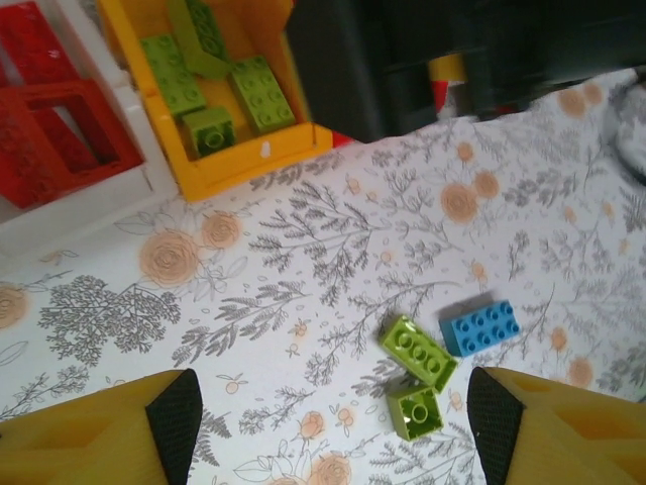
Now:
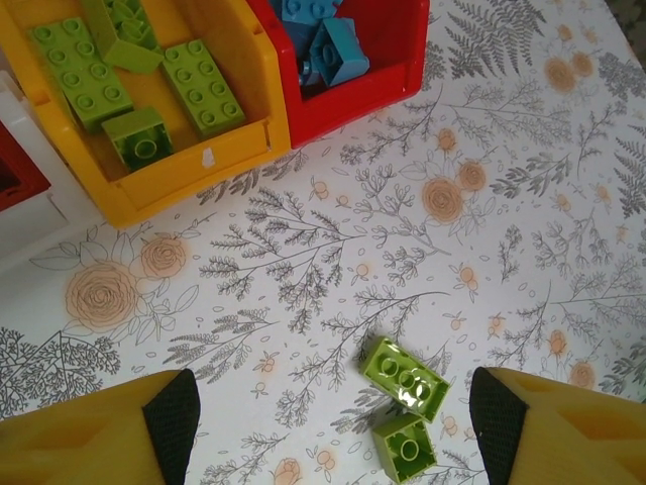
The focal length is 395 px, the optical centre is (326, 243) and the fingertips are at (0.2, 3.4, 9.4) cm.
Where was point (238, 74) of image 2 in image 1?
[291, 84]
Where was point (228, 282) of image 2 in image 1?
[272, 256]
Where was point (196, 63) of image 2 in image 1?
[258, 73]
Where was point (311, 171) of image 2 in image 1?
[346, 169]
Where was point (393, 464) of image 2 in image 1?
[405, 425]
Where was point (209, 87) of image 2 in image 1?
[268, 93]
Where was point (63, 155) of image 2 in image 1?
[160, 137]
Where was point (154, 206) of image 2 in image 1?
[219, 186]
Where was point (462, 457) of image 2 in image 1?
[466, 430]
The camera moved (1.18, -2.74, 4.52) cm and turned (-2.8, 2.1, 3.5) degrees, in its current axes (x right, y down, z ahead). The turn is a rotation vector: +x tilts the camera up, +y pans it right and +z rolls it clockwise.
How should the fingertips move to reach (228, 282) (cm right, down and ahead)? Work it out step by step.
Match in image 1: (272, 256)
Lens distortion: small
Corrected for the turn = (272, 256) rotated by (2.8, -2.1, -3.5) degrees = (258, 240)
Parallax in y = 240 - 282 = -42 px
Pixels from centre = 240 - 243 = -3 px
Depth = (focal length * move down - pixels from centre * move ahead) / parallax = (395 * (-2.74) - (-3) * 4.52) / (-42) = (-1082.3 - (-13.56)) / (-42) = -1068.74 / (-42) = 25.4 cm
Right of the camera = (x - centre x) * depth / focal length = (228 - 326) * 25.4 / 395 = -6.3 cm
Down from the camera = (y - centre y) * depth / focal length = (282 - 243) * 25.4 / 395 = 2.5 cm
Offset = (right, down, depth) - fingertips = (-6.3, 2.5, 25.4) - (0.2, 3.4, 9.4) = (-6.5, -0.9, 16.0) cm
Between the fingers? no
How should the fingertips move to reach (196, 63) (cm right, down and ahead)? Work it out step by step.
Match in image 1: (258, 73)
Lens distortion: small
Corrected for the turn = (258, 73) rotated by (2.8, -2.1, -3.5) degrees = (230, 53)
Parallax in x = 230 - 196 = 34 px
Pixels from centre = 230 - 326 = -96 px
Depth = (focal length * move right - pixels from centre * move ahead) / parallax = (395 * 1.18 - (-96) * 4.52) / 34 = (466.1 - (-433.92)) / 34 = 900.02 / 34 = 26.5 cm
Right of the camera = (x - centre x) * depth / focal length = (196 - 326) * 26.5 / 395 = -8.7 cm
Down from the camera = (y - centre y) * depth / focal length = (63 - 243) * 26.5 / 395 = -12.1 cm
Offset = (right, down, depth) - fingertips = (-8.7, -12.1, 26.5) - (0.2, 3.4, 9.4) = (-8.9, -15.5, 17.1) cm
Between the fingers? no
